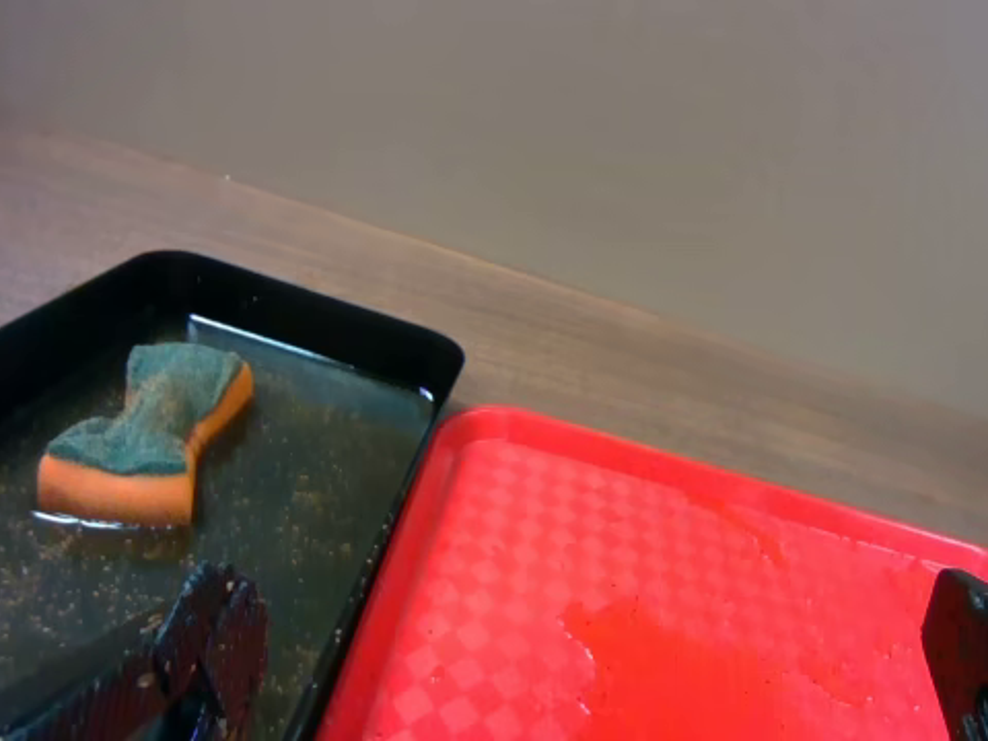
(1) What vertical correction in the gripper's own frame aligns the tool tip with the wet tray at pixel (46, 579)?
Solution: Down by 10.0 cm
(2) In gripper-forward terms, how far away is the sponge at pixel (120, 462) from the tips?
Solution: 14.3 cm
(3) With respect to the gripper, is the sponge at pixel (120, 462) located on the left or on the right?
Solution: Left
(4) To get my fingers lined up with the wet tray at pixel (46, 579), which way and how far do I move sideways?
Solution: Left by 19.8 cm
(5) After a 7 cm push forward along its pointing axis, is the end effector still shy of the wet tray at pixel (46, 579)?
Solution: Yep
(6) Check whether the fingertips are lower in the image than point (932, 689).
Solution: Nope
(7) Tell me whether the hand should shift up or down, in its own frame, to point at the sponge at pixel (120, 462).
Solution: Down
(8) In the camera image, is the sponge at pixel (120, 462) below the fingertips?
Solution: Nope
